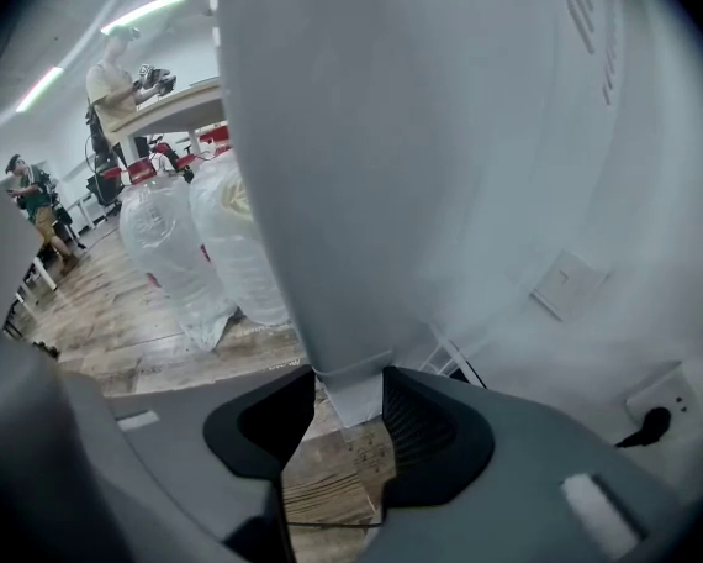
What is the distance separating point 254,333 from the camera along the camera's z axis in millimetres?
509

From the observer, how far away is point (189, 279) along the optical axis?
0.417 m

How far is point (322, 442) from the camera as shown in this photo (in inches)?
12.59

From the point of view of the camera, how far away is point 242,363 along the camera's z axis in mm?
447

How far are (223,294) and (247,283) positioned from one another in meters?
0.151

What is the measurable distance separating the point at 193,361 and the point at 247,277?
334 millimetres

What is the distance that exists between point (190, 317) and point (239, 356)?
0.721 feet

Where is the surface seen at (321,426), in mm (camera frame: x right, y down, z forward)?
(-65, 313, 342)

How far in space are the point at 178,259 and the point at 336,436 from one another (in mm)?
558

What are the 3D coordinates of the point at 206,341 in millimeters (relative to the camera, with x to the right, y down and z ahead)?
(-446, 186, 476)

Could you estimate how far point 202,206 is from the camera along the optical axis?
296 mm

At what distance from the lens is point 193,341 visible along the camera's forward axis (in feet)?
1.564

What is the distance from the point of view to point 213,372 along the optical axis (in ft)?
1.388

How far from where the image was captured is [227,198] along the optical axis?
0.958 feet

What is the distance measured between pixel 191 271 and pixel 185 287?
0.057 metres

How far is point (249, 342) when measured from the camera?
490mm

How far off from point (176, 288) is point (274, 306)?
11.38 inches

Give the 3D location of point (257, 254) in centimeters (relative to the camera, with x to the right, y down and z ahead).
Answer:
(-21.2, -5.9, 38.9)
